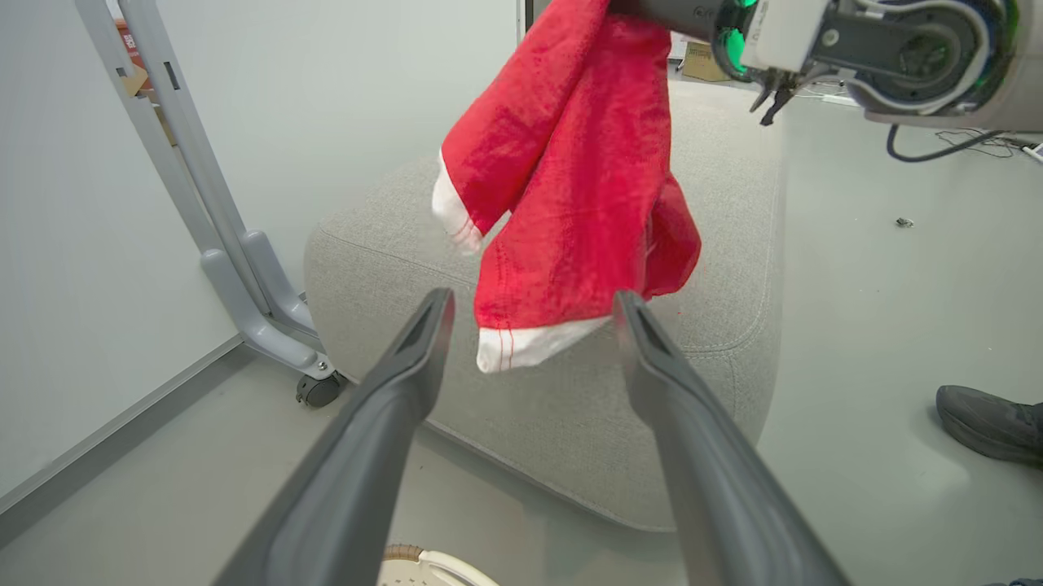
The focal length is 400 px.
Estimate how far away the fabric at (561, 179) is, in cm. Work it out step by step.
Real size ≈ 12.8 cm
Edge pixels: (432, 199), (669, 164)
Size in pixels = sqrt((669 - 432)^2 + (199 - 164)^2) = 240 px
Distance = focal length * real size / size in pixels = 400 * 12.8 / 240 = 21.3 cm
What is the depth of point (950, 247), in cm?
105.9
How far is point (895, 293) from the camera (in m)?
0.90
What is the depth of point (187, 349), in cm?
61.4
